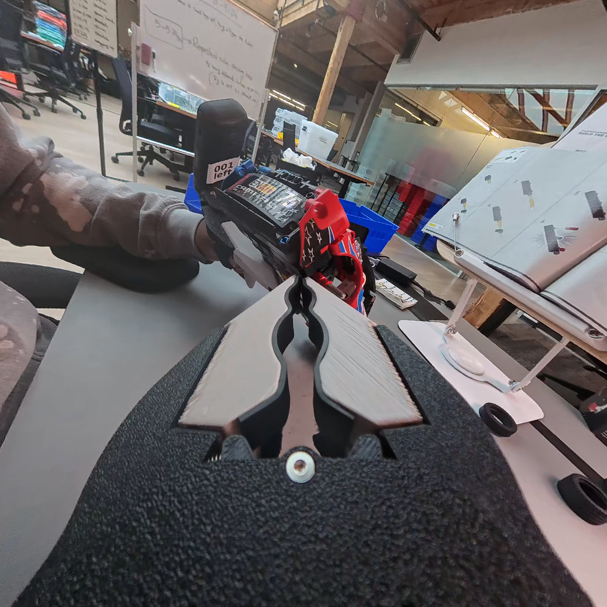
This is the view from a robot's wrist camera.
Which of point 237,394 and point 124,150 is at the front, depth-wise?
point 237,394

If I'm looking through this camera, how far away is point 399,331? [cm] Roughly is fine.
approximately 48cm

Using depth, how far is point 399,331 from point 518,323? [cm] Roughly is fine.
approximately 353cm

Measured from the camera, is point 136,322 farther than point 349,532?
yes

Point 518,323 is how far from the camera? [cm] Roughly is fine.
approximately 306cm

